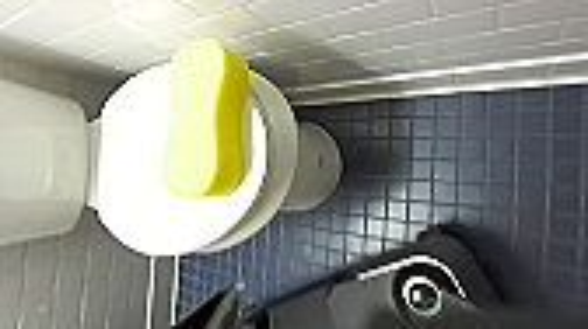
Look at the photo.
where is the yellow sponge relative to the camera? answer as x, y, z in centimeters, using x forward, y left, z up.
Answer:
43.3, 11.0, 12.6
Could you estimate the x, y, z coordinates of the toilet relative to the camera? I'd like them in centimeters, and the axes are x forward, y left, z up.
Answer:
69.9, 47.5, 1.0
